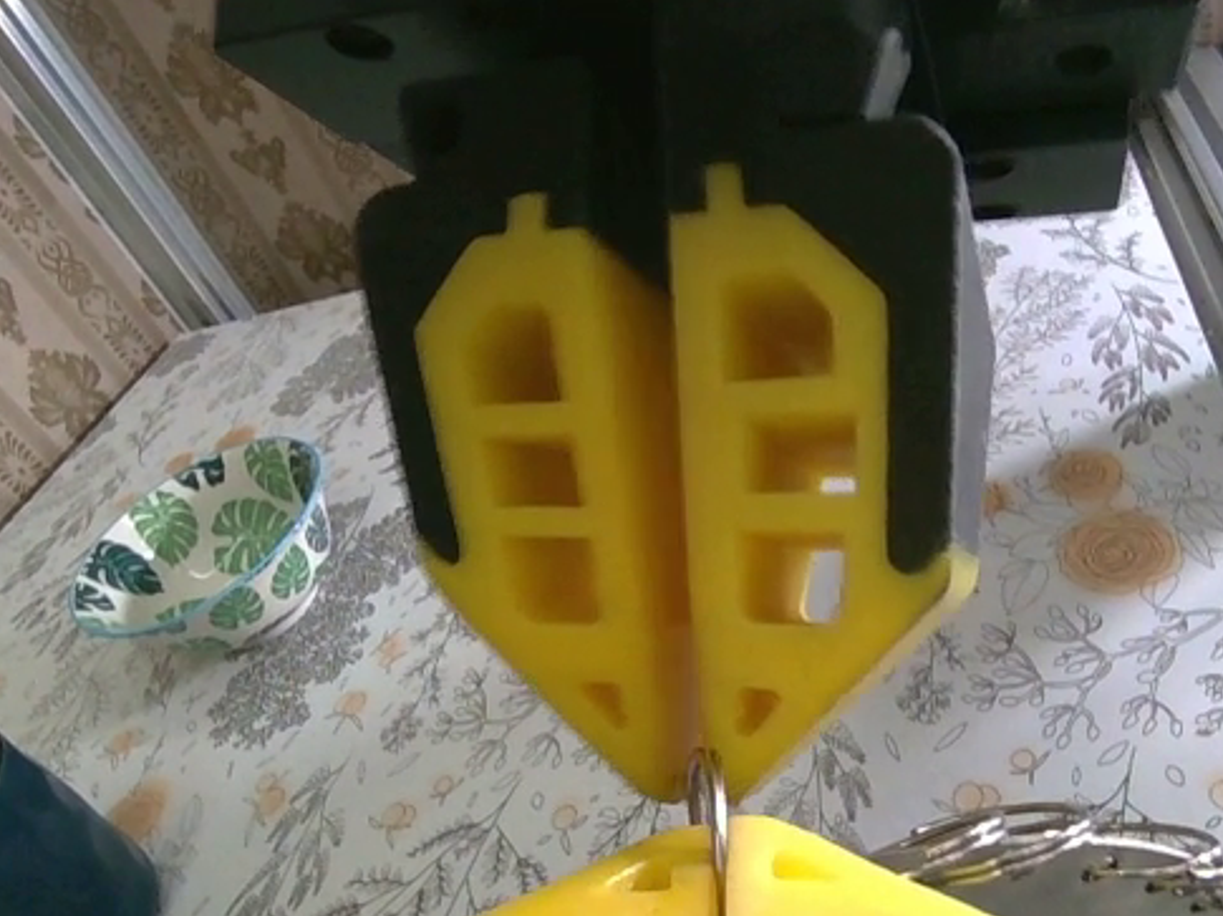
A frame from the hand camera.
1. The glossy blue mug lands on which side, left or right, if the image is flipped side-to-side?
right
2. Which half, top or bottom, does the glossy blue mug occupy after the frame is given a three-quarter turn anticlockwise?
top
